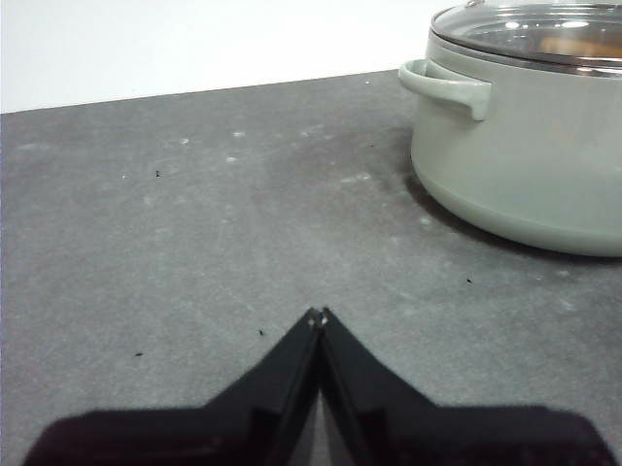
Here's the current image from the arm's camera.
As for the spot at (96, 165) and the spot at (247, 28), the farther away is the spot at (247, 28).
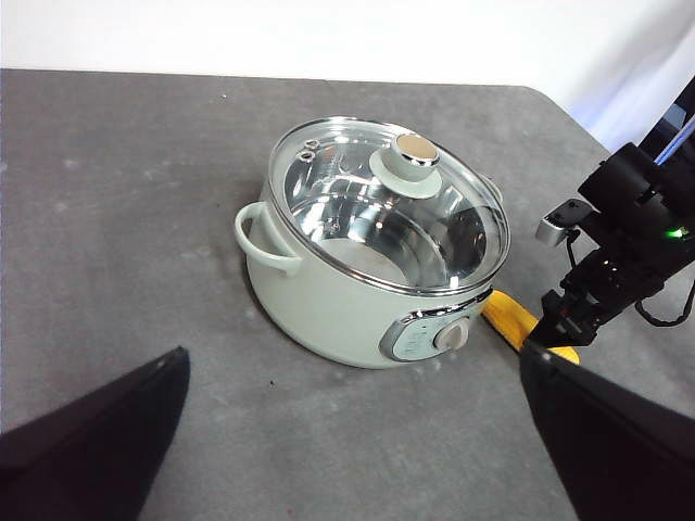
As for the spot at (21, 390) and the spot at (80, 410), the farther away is the spot at (21, 390).
